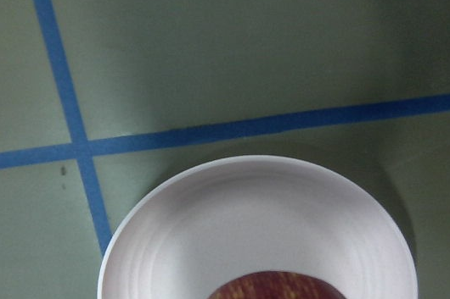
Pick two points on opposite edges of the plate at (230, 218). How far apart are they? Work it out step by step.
Actual size ≈ 18.3 cm
Edge pixels: (100, 272), (404, 240)
Size in pixels = √((404 − 100)² + (272 − 240)²) = 306 px
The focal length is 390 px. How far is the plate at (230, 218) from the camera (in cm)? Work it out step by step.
Distance = focal length × actual size / size in pixels = 390 × 18.3 / 306 = 23.3 cm
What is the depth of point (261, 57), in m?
0.226
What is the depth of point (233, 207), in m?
0.249
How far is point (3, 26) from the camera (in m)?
0.220
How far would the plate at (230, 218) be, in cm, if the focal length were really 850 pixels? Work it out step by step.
Distance = focal length × actual size / size in pixels = 850 × 18.3 / 306 = 50.8 cm
